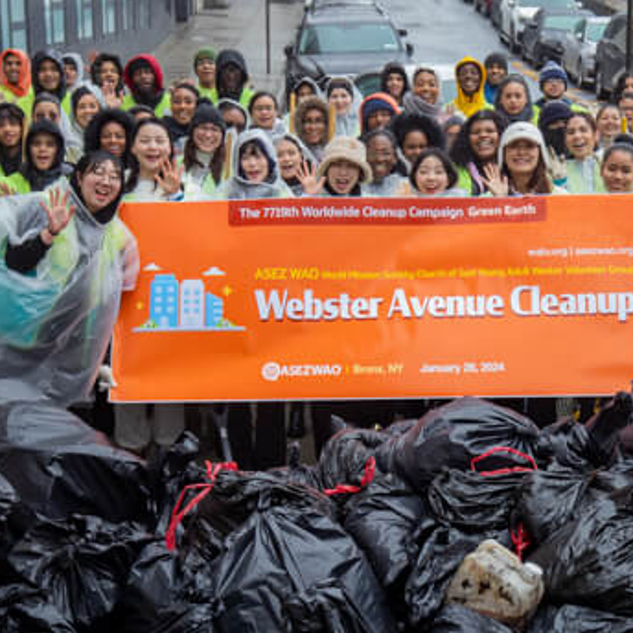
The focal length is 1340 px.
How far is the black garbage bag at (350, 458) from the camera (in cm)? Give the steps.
Edge pixels: (318, 487), (386, 434)
Physical size: about 35.5 cm
Apparent size = sqrt((386 - 318)^2 + (487 - 434)^2) = 86 px
Depth = focal length * physical size / apparent size = 1340 * 35.5 / 86 = 553.1 cm
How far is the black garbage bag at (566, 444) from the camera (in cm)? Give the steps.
Edge pixels: (536, 454), (606, 454)
Physical size: about 28.3 cm
Apparent size = 606 - 536 = 70 px
Depth = focal length * physical size / apparent size = 1340 * 28.3 / 70 = 541.7 cm
